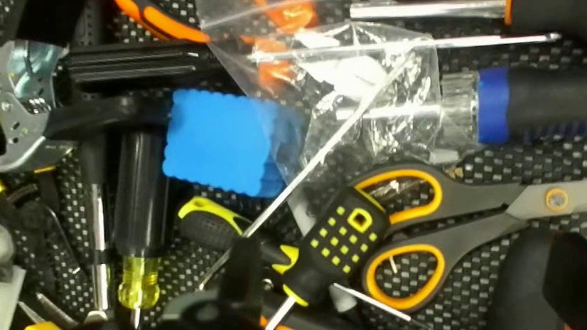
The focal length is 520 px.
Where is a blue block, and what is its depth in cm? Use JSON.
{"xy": [222, 139], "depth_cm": 29.7}
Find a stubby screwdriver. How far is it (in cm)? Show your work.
Pixel: (340, 243)
Endpoints: (298, 248), (340, 281)
Span in the image = √((340 − 298)² + (281 − 248)²) = 53 px
Real span ≈ 3.0 cm
Distance from the camera = focal length × real span ÷ span in the image = 520 × 3.0 ÷ 53 = 29.4 cm
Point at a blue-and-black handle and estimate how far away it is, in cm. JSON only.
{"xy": [585, 97], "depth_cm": 26.2}
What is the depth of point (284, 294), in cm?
30.2
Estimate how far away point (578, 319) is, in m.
0.14
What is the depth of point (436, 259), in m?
0.31
